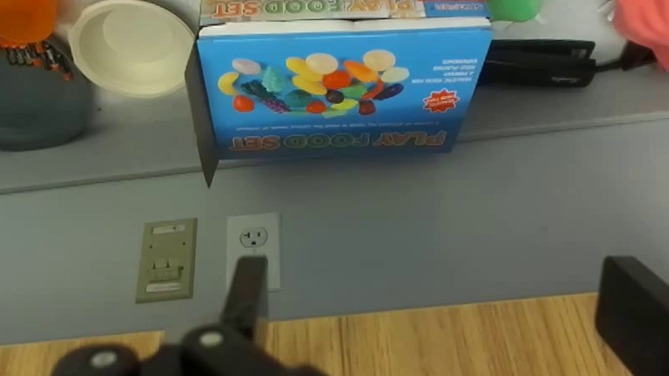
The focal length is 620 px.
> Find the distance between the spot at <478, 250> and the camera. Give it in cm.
73.5
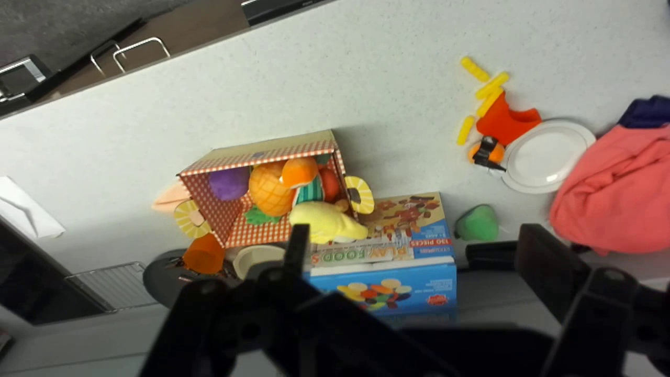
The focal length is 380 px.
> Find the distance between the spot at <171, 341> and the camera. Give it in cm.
8.9
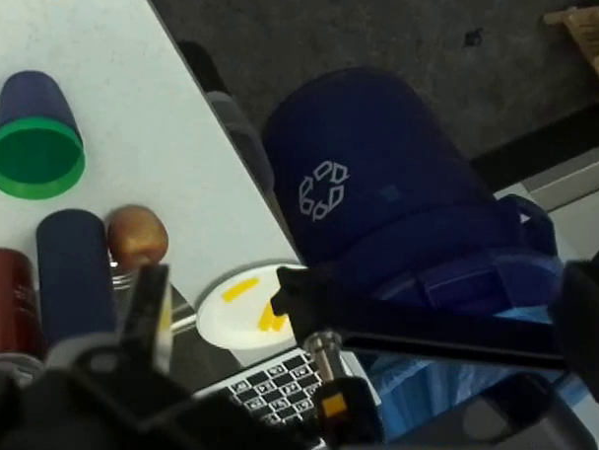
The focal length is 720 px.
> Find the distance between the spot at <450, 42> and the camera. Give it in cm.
176.0
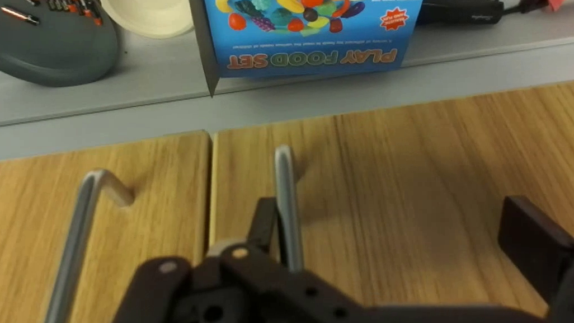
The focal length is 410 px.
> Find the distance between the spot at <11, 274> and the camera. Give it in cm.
17.9
